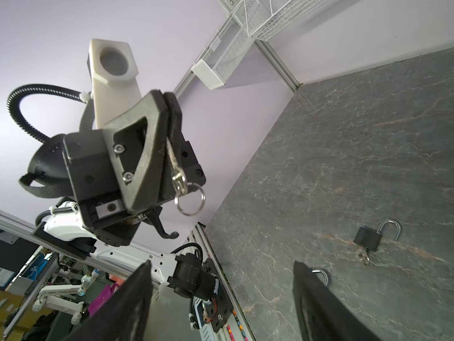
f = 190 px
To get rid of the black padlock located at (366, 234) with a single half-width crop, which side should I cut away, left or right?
right
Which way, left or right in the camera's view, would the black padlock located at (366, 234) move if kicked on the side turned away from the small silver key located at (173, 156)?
left
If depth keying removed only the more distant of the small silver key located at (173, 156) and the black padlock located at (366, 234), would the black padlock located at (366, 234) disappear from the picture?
yes
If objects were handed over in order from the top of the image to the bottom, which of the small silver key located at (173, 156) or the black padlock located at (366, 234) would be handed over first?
the small silver key
